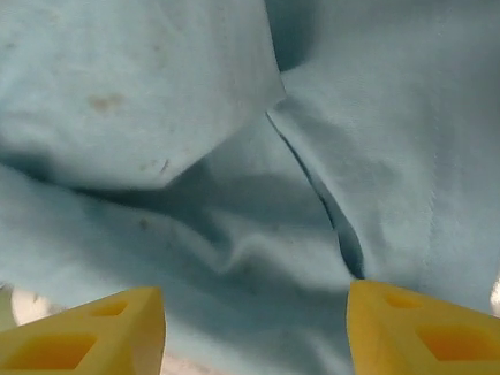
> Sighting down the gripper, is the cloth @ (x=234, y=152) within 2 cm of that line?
yes
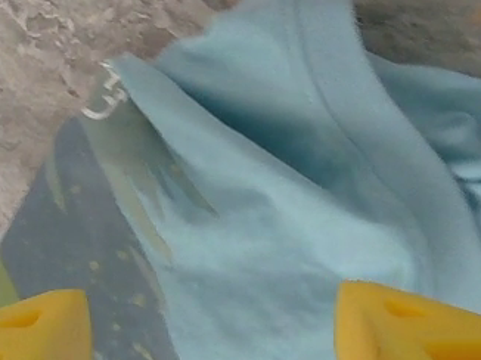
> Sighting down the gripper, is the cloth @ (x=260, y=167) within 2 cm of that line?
no
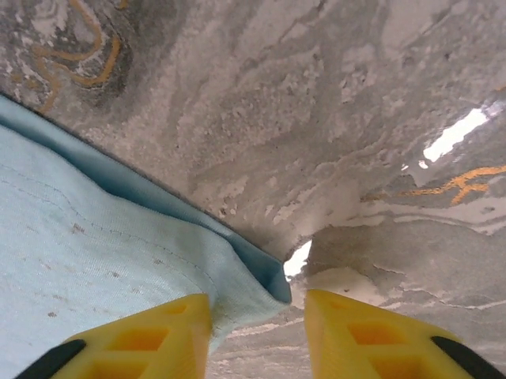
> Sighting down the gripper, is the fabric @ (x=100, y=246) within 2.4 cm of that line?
no
